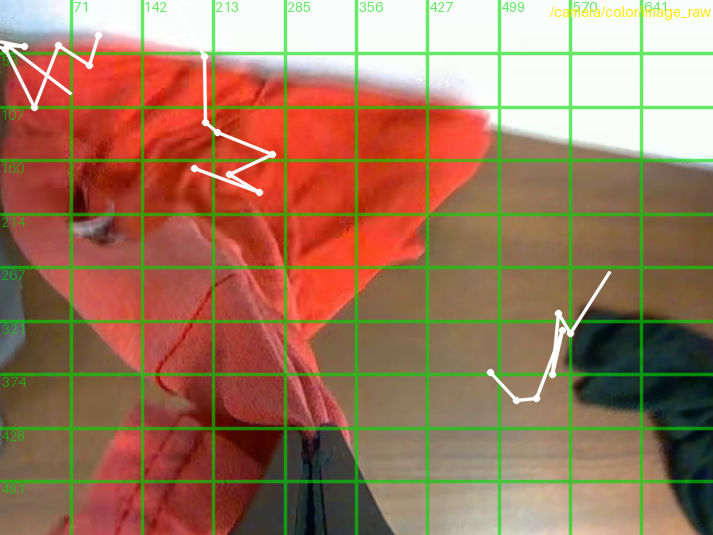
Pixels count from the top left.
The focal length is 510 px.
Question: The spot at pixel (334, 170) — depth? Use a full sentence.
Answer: From where the picture was taken, the spot at pixel (334, 170) is about 545 millimetres away.

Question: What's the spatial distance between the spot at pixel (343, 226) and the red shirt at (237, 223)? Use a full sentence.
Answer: From the spot at pixel (343, 226) to the red shirt at (237, 223) it is 115 millimetres.

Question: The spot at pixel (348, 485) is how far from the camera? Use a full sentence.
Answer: The z-distance from the camera to the spot at pixel (348, 485) is 69 millimetres.

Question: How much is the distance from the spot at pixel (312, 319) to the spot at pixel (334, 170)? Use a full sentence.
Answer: distance from the spot at pixel (312, 319) to the spot at pixel (334, 170) is roughly 163 millimetres

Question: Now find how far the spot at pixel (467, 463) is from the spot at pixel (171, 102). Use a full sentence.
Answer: The real-world distance between the spot at pixel (171, 102) and the spot at pixel (467, 463) is approximately 471 millimetres.

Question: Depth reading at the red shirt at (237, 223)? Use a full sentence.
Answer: In this image, the depth of the red shirt at (237, 223) is roughly 469 millimetres.

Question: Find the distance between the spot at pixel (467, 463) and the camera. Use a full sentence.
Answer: From where the picture was taken, the spot at pixel (467, 463) is about 538 millimetres away.

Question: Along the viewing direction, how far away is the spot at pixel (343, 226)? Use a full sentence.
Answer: The spot at pixel (343, 226) appears at a camera distance of 529 millimetres.

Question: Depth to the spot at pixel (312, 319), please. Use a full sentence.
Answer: Seen from the camera, the spot at pixel (312, 319) lies at a depth of 497 millimetres.

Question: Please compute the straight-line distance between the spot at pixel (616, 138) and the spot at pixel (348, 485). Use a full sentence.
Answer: Going straight from the spot at pixel (616, 138) to the spot at pixel (348, 485) covers 771 millimetres.

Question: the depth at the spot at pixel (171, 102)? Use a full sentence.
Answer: The range from the camera to the spot at pixel (171, 102) is 479 millimetres.

